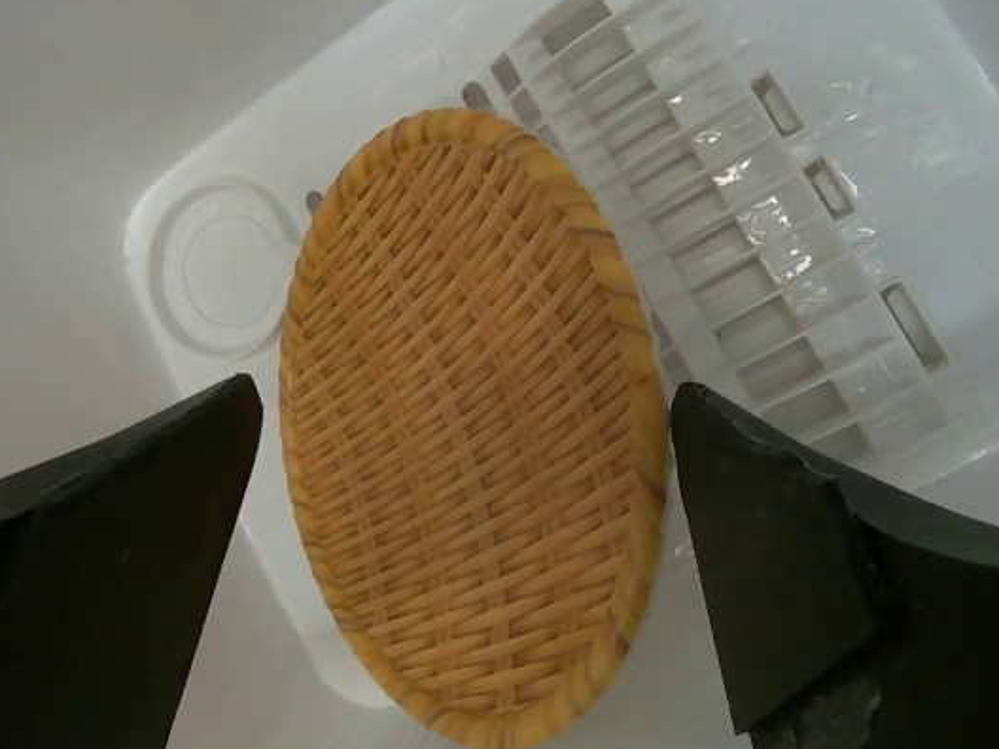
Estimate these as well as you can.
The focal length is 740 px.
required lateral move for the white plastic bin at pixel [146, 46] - left
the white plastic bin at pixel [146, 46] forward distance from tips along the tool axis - 121 millimetres
